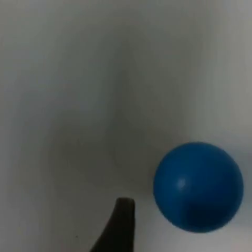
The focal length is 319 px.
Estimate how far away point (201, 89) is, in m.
0.180
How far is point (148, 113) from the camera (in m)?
0.181
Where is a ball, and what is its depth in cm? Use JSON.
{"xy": [199, 186], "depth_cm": 14.9}
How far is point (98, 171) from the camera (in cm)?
18.5
